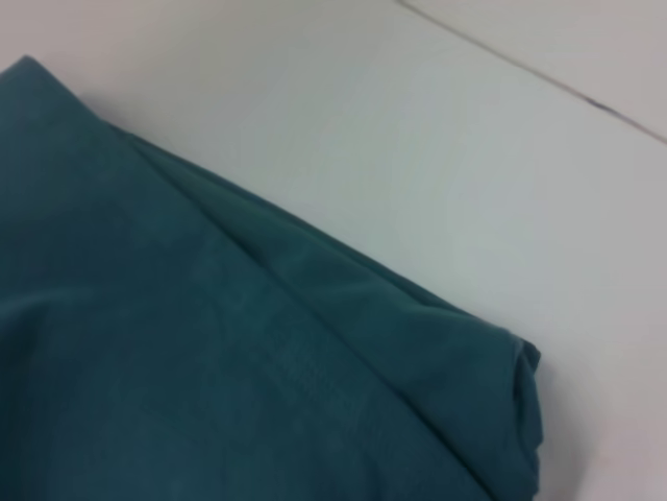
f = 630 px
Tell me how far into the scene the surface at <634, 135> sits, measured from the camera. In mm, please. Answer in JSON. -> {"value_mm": 281}
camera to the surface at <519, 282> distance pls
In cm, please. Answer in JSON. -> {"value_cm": 24.5}
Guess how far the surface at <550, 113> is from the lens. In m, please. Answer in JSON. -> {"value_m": 0.285}
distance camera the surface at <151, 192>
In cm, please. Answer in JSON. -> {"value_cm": 26.0}
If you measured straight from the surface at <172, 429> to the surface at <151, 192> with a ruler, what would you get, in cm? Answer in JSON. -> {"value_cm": 9.8}
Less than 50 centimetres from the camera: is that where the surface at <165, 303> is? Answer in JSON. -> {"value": true}
